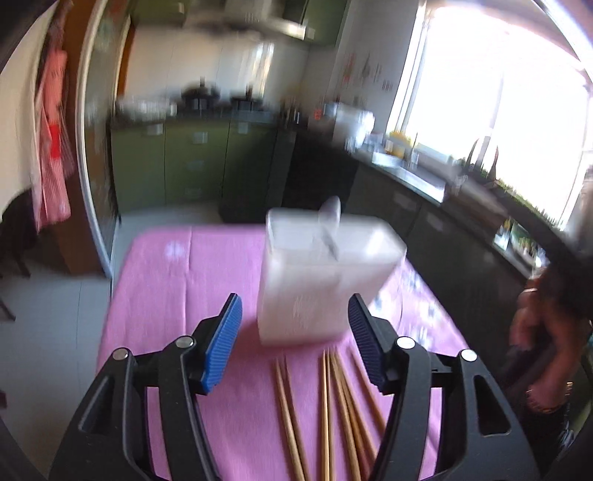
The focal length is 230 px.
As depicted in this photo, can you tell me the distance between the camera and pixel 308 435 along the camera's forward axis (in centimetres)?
19.8

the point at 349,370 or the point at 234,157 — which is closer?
the point at 349,370

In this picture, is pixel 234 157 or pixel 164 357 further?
pixel 234 157

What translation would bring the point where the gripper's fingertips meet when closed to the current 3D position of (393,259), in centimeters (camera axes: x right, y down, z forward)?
(11.5, -1.5, 11.6)

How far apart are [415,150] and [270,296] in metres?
1.549

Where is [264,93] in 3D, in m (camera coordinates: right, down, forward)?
(-0.301, -1.489, 1.904)

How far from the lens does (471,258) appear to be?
687mm

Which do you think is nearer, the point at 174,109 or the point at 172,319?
the point at 172,319

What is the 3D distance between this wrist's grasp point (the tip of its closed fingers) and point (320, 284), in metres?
0.107

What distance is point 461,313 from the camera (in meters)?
0.738

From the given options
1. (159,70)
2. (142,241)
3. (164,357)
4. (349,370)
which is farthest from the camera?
(159,70)

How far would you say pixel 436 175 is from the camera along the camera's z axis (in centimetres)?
123.9

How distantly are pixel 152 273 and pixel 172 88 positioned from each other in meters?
1.905

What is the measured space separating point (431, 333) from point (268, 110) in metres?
2.230

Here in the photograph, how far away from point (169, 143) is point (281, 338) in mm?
1559

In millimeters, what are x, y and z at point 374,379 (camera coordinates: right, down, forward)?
(31, 53, 72)

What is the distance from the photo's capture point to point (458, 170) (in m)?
1.102

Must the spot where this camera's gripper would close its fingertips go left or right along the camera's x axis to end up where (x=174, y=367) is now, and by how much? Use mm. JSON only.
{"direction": "left", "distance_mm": 40}

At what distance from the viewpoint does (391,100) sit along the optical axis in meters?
1.367

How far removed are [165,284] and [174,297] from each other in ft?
0.107

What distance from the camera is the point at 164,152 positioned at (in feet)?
4.368

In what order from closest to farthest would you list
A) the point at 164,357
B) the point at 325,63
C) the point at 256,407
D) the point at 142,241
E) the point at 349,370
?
1. the point at 164,357
2. the point at 256,407
3. the point at 349,370
4. the point at 142,241
5. the point at 325,63

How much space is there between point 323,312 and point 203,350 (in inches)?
8.53

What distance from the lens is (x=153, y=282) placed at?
32.6 centimetres

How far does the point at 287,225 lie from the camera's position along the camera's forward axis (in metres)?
0.255

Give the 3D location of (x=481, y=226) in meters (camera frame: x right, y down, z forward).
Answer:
(0.750, -0.064, 0.681)

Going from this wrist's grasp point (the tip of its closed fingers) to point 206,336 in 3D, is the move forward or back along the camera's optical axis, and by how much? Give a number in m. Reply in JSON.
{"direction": "back", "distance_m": 0.048}
